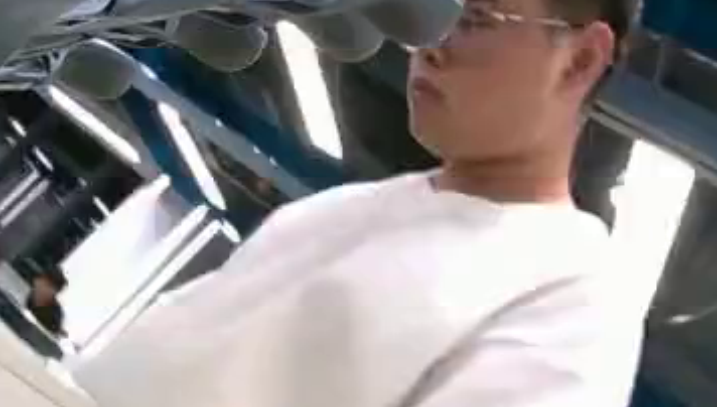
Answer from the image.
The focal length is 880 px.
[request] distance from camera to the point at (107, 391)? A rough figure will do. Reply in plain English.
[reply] 695 mm from the camera.
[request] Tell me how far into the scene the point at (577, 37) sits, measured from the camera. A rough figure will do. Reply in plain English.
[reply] The camera is 734 mm from the point at (577, 37).
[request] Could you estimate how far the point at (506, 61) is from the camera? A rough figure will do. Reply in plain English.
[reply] It's roughly 735 mm from the lens.
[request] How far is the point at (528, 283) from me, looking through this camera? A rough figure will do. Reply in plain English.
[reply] 695 mm.
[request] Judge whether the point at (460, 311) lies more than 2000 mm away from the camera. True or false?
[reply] False.
